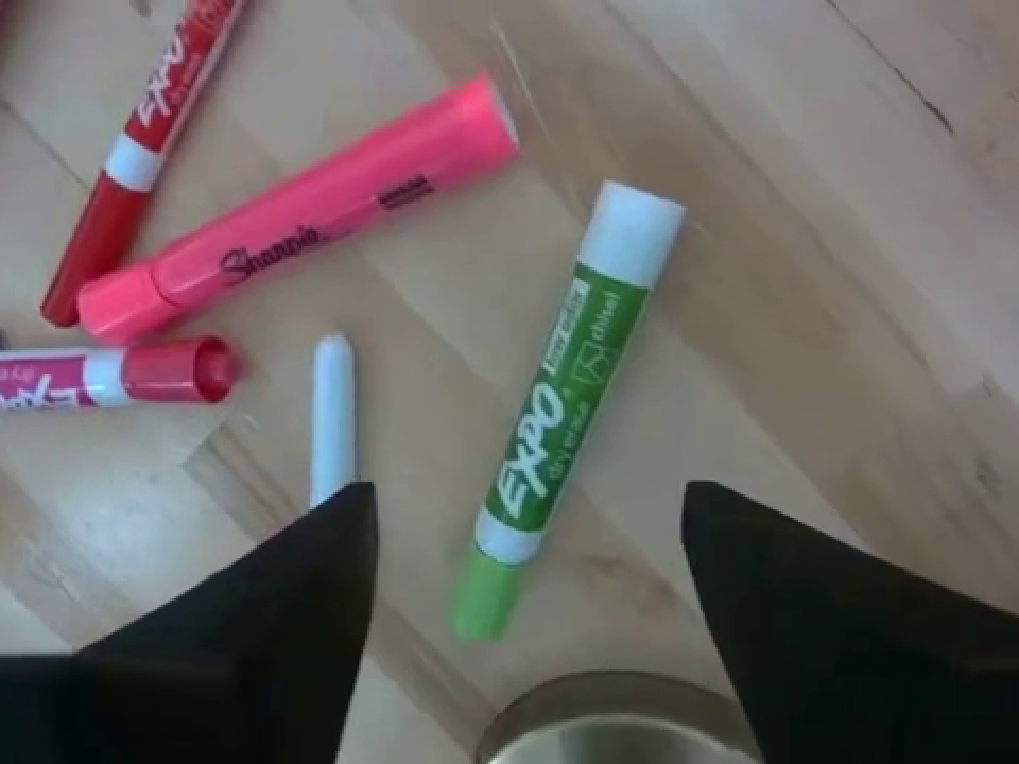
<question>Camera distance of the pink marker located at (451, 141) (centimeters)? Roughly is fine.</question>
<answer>14</answer>
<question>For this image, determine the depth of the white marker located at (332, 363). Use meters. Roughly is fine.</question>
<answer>0.18</answer>
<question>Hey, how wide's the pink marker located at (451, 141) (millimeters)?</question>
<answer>16</answer>
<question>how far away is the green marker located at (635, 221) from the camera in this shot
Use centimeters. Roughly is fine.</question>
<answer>14</answer>
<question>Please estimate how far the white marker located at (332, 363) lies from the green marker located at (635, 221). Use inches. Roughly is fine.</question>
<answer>3</answer>
